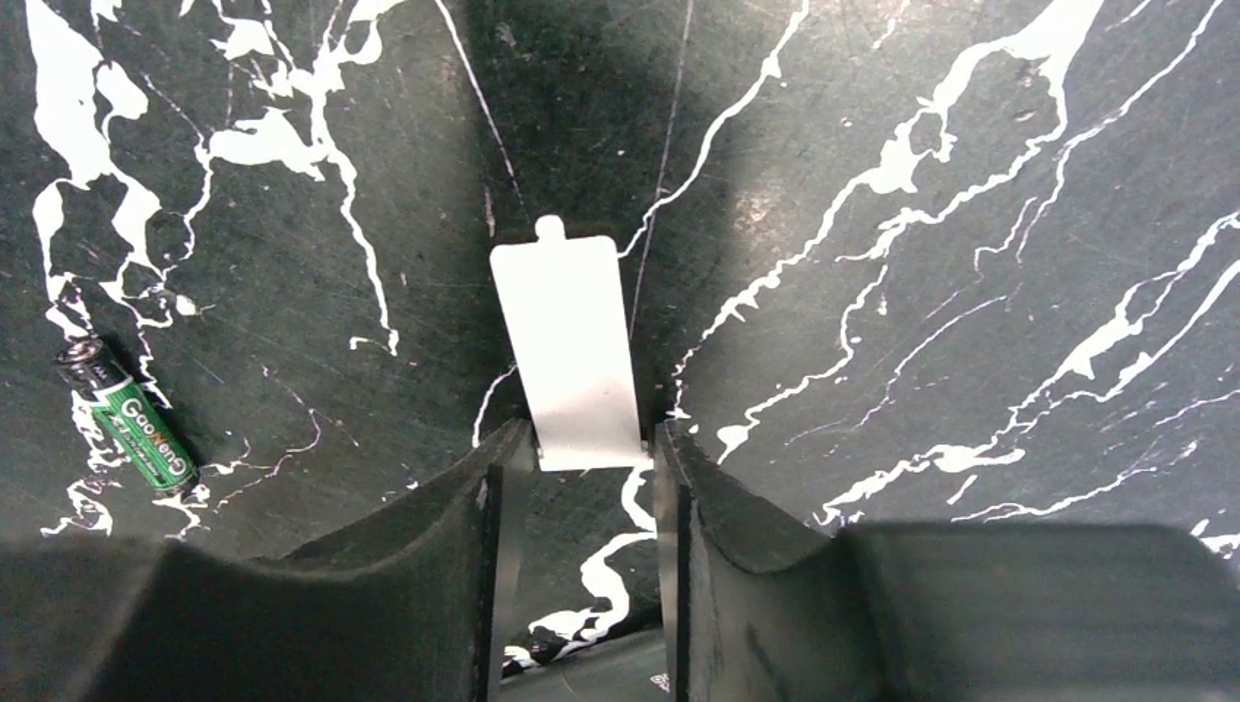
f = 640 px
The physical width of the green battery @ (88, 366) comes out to 11mm.
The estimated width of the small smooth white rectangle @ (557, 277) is 24mm.
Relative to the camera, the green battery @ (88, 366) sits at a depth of 133mm.
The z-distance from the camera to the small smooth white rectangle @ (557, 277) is 124mm.
